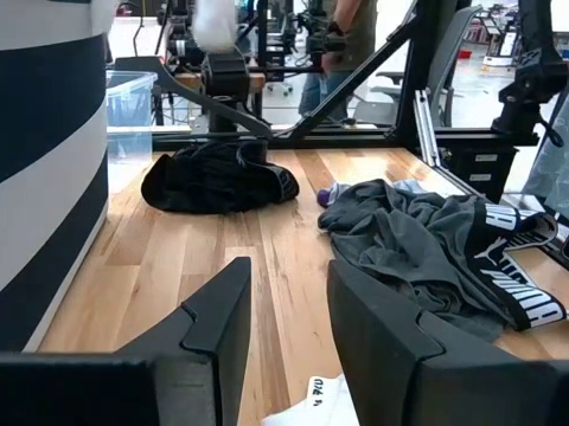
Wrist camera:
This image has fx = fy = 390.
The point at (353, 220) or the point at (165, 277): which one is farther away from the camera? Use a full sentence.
Between the point at (353, 220) and the point at (165, 277), the object deeper in the scene is the point at (353, 220).
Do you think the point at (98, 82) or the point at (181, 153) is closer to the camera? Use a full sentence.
Weighing the point at (98, 82) against the point at (181, 153) for camera distance, the nearer is the point at (98, 82).
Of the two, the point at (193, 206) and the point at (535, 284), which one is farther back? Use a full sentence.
For the point at (193, 206) versus the point at (535, 284), the deeper object is the point at (193, 206).
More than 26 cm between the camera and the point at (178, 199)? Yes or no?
yes
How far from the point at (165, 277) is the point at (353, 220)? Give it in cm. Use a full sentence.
The point at (353, 220) and the point at (165, 277) sit about 22.5 cm from each other.
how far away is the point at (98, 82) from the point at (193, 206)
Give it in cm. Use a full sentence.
The real-world distance between the point at (193, 206) and the point at (98, 82) is approximately 20.2 cm.
